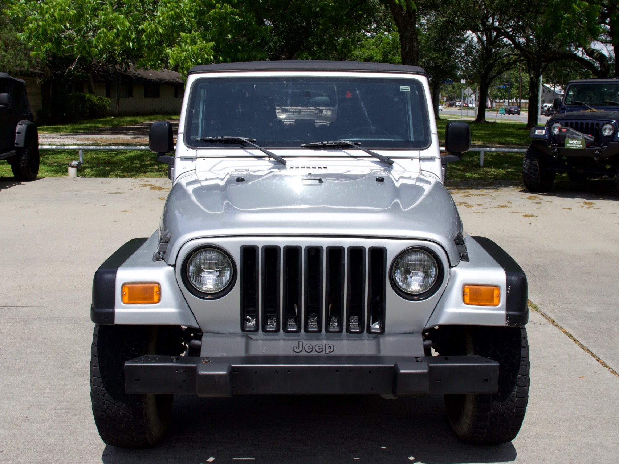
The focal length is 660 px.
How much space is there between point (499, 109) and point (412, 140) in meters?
80.1

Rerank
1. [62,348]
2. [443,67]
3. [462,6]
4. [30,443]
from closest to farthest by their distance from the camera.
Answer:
[30,443]
[62,348]
[462,6]
[443,67]

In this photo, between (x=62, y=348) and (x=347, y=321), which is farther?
(x=62, y=348)

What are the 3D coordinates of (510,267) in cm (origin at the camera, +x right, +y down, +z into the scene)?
(85, 15, 278)

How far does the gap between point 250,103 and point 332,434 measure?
1.97 meters

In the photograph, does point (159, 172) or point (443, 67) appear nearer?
point (159, 172)

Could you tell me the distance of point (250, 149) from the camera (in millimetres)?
3815

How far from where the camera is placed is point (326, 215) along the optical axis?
2.70 m

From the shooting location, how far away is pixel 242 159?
3782mm

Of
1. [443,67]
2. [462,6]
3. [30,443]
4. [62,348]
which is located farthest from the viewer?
[443,67]

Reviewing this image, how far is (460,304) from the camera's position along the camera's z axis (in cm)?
267

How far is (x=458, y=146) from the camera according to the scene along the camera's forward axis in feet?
13.6

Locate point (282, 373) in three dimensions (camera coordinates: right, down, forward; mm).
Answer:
(-101, 541, 2518)

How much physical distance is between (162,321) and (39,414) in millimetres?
1292

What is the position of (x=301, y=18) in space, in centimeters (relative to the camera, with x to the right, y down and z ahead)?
(-22, -562, 1733)

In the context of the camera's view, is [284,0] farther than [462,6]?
No

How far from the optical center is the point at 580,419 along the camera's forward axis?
343 centimetres

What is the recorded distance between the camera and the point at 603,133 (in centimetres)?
1073

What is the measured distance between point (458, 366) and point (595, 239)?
20.0 ft

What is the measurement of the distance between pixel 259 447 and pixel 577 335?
8.76 ft

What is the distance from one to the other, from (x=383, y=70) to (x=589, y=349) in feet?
7.58

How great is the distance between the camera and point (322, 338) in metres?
2.71

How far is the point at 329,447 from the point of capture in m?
3.17
